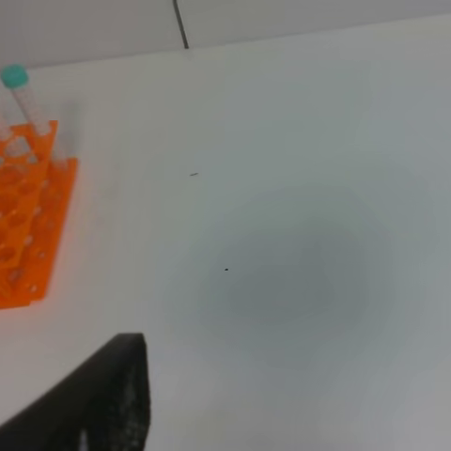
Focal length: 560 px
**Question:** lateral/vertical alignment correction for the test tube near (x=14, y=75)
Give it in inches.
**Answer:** 8.8 left, 0.4 up

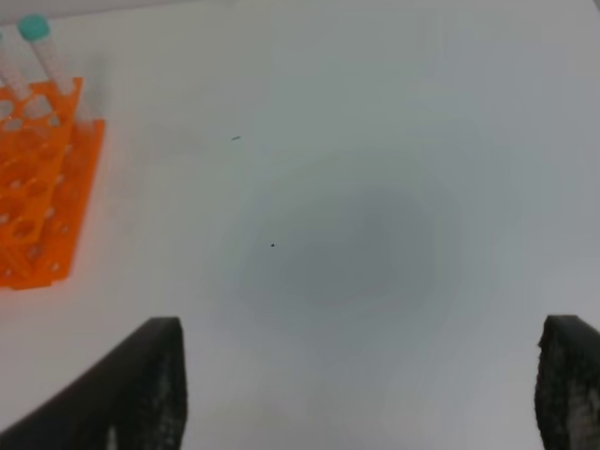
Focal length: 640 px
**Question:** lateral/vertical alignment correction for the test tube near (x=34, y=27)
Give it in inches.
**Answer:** 8.8 left, 0.4 up

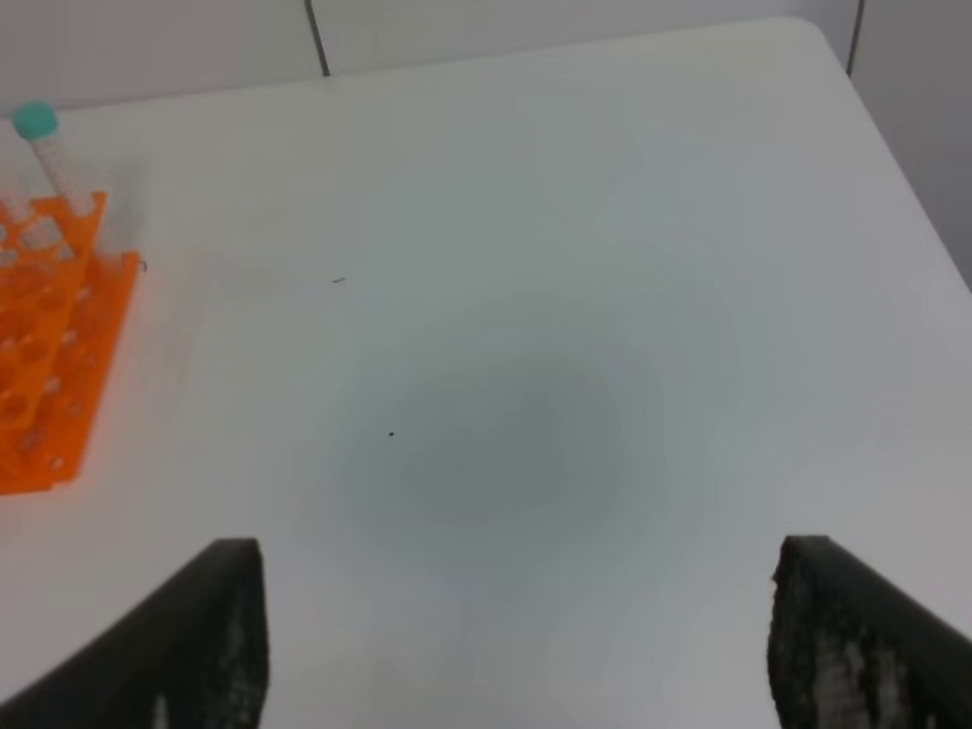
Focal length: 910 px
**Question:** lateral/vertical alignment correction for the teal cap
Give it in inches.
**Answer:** 9.0 left, 0.5 up

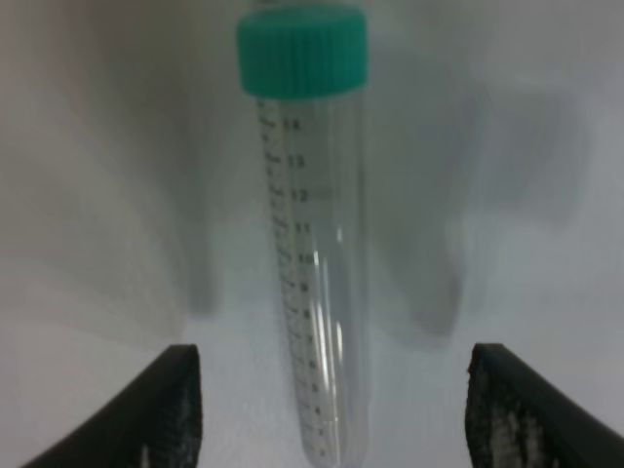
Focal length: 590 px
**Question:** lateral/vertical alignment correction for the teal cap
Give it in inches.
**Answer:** 0.2 left, 2.6 up

